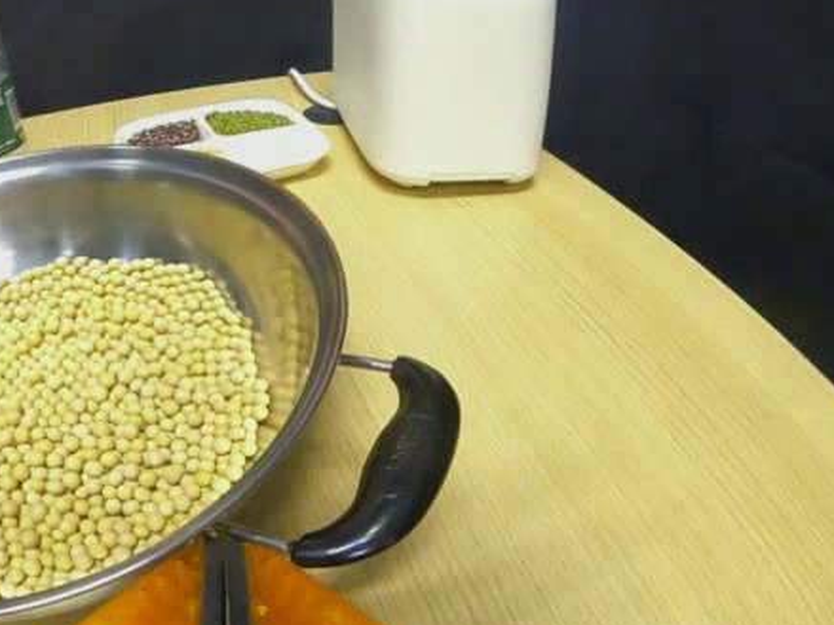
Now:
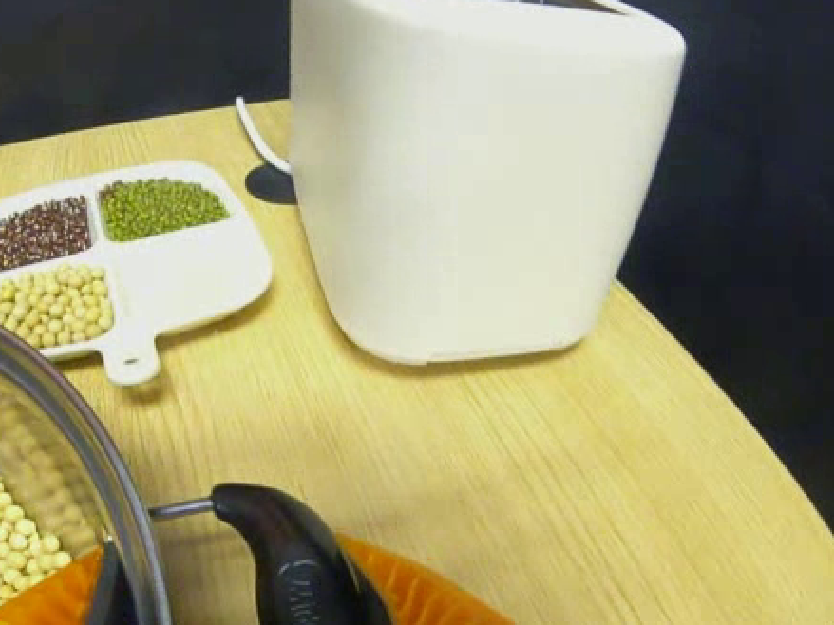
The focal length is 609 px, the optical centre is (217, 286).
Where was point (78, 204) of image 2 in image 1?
[189, 122]
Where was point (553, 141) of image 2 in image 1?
[481, 44]
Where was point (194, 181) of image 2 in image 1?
[269, 110]
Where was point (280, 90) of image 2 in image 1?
[323, 59]
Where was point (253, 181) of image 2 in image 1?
[309, 113]
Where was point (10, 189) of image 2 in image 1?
[133, 118]
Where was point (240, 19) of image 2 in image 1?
[287, 14]
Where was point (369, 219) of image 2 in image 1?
[388, 94]
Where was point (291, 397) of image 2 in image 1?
[349, 207]
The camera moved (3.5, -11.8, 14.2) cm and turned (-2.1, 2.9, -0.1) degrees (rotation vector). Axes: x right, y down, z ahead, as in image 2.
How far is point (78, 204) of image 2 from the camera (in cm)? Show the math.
Same point in image 1: (189, 122)
Lens distortion: too large to triangulate
Depth ≈ 34.2 cm
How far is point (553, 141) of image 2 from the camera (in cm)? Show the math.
Same point in image 1: (481, 44)
Lens distortion: too large to triangulate
Depth ≈ 15.8 cm
